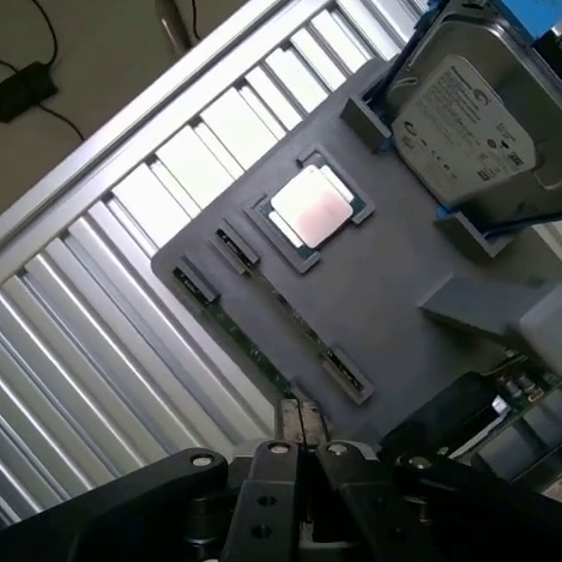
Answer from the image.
Prompt: If you pull the hard drive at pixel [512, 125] toward the centre of the photo, on which side of it are you, left or right?
Response: left

Prompt: If the arm must approach the square processor from the side without crossing over the hard drive in the image, should it come from the right or left?
Response: left

Prompt: If the hard drive and the square processor were slid sideways until both sat on one line of sight from the camera, which would be hidden behind the other, the hard drive or the square processor?
Response: the square processor

